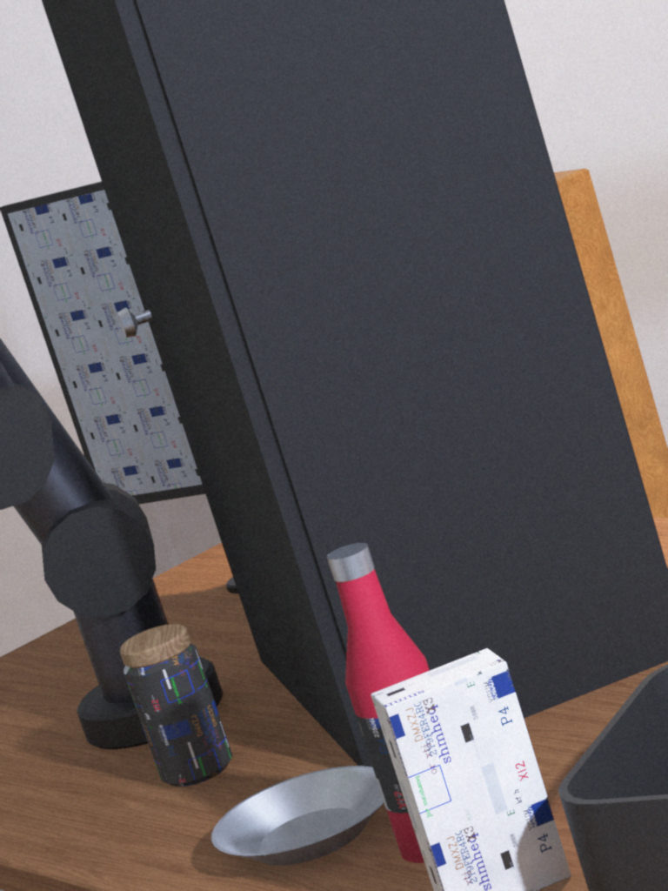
Tell me how far into the scene the surface at (496, 652) sits, measured from the camera. -> 1.91 m
Tell me how far into the scene the box at (471, 778) sits, measured from the camera. -> 1.58 m
Tell me how far into the scene the jar at (175, 706) sits, measured from the camera. -> 1.98 m
Tell me how far into the scene the surface at (471, 567) sits, measured from the camera. -> 1.89 m
Tell me how far into the scene the surface at (85, 730) sits, measured from the camera. -> 2.18 m
Tell me how far into the scene the plate at (301, 816) sits, measured from the camera. -> 1.85 m
